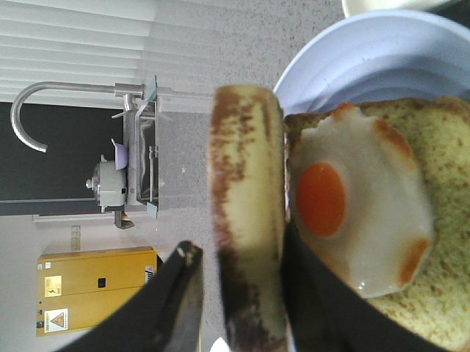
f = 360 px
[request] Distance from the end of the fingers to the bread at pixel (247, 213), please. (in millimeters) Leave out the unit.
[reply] 24
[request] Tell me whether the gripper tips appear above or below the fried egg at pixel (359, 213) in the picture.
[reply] below
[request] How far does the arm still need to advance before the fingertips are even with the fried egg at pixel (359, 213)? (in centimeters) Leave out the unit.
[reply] 4.7
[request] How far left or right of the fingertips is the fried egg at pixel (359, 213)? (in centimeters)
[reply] right by 5.3
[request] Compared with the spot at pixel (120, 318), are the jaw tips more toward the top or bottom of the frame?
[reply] top
